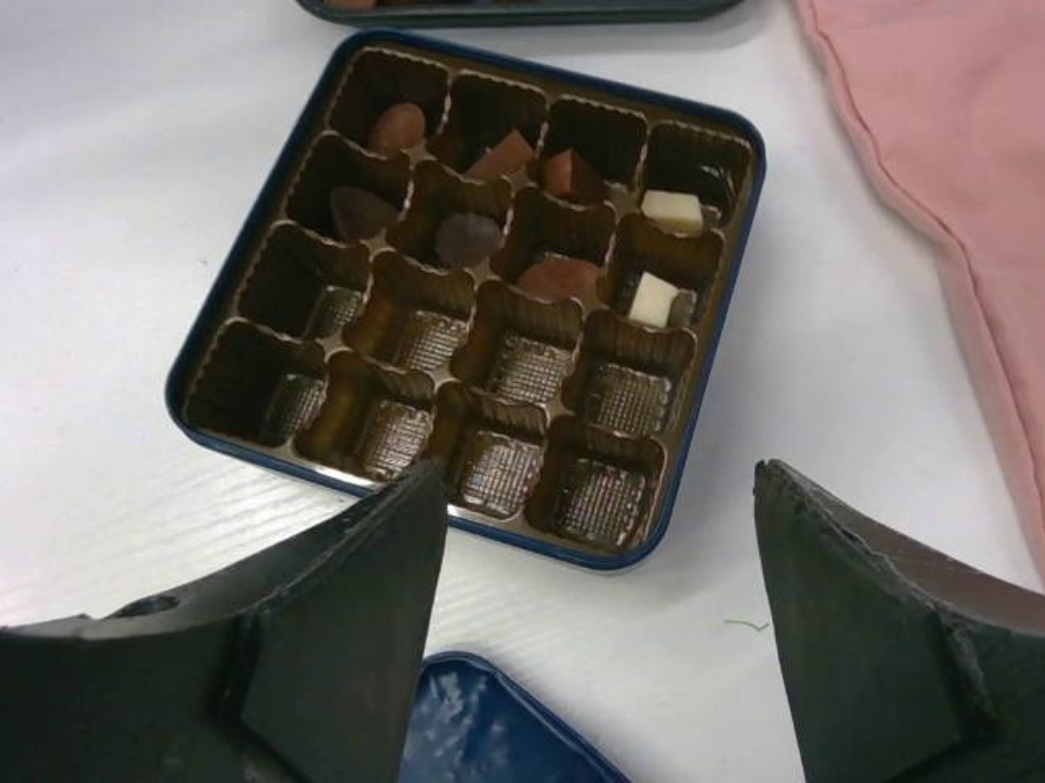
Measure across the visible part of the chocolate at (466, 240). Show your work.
True size ~ 2.9 cm
Edges: (435, 240), (502, 240)
Apparent size = 502 - 435 = 67 px
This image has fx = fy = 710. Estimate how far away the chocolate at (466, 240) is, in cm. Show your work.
Distance = focal length * true size / apparent size = 710 * 2.9 / 67 = 30.7 cm
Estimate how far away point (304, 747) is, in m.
0.078
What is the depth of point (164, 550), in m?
0.286
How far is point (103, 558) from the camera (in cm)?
28.5
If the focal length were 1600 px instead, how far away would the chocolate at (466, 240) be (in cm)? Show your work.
Distance = focal length * true size / apparent size = 1600 * 2.9 / 67 = 69.3 cm
